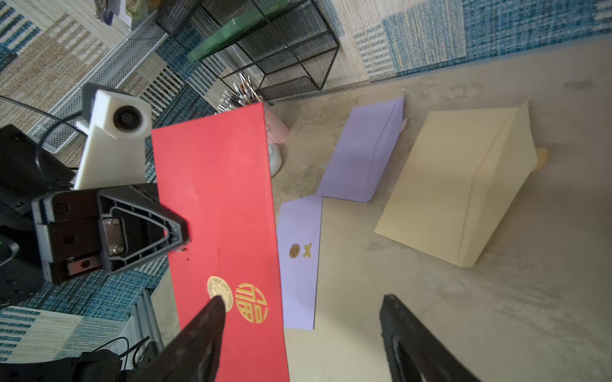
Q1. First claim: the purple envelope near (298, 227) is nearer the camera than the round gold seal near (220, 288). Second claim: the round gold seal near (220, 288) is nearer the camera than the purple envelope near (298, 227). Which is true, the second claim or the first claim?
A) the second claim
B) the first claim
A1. A)

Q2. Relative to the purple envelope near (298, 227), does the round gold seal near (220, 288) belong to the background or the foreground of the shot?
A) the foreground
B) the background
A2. A)

